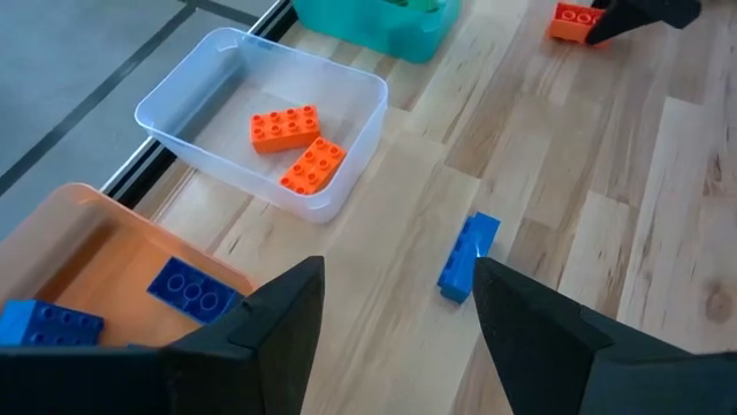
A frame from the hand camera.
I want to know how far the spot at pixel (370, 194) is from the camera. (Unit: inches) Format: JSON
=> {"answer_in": 13.3}
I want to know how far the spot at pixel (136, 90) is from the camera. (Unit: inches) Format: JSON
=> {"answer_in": 62.1}
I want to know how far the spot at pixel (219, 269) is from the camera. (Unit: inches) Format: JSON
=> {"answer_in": 10.4}
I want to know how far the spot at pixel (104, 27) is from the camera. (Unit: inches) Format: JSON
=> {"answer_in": 70.1}
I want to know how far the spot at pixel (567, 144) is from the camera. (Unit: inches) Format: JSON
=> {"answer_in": 13.8}
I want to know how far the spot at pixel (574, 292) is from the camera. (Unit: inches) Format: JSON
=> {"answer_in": 11.5}
